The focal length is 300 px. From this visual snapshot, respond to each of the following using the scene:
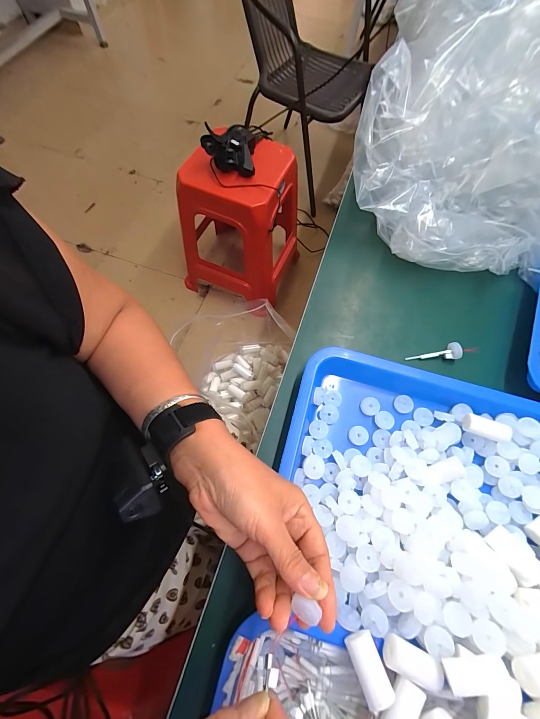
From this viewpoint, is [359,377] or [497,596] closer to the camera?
[497,596]

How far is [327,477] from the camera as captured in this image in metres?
0.31

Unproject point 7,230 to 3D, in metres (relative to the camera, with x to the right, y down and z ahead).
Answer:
(-0.168, -0.083, 0.190)

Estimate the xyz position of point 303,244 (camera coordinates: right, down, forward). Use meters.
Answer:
(0.151, -0.526, 1.350)

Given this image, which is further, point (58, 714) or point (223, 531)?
point (58, 714)

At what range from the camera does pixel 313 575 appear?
0.20m

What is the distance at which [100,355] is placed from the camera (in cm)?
28.5

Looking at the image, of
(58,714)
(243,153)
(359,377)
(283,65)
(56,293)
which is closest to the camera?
(56,293)

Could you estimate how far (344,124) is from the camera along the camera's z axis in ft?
5.81

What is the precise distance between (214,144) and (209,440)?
86.2 cm

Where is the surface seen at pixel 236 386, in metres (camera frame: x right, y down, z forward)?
(-0.076, 0.062, 0.670)

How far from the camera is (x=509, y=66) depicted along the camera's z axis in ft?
1.19

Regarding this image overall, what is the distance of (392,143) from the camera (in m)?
0.38

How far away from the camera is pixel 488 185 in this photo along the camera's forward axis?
0.41 meters

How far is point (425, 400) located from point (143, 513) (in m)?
0.31

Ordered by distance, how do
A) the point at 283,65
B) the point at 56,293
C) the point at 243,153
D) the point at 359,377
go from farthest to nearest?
the point at 283,65 → the point at 243,153 → the point at 359,377 → the point at 56,293

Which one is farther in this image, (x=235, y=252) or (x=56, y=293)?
(x=235, y=252)

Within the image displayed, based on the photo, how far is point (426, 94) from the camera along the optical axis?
1.104 feet

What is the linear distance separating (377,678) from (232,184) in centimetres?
101.0

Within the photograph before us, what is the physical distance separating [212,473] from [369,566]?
0.17 metres

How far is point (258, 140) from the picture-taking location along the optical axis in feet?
3.12

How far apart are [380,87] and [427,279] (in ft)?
0.75

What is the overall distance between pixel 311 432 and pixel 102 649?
377 mm
